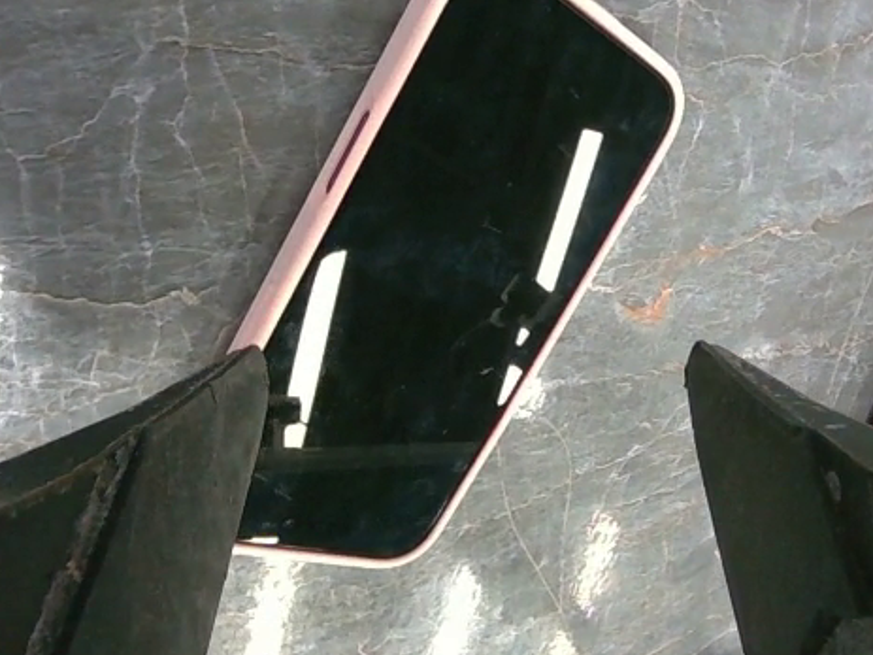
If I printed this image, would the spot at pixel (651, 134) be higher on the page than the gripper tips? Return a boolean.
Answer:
true
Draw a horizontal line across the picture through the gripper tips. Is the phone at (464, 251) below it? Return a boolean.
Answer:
false
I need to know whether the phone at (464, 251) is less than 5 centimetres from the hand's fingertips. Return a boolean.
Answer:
true
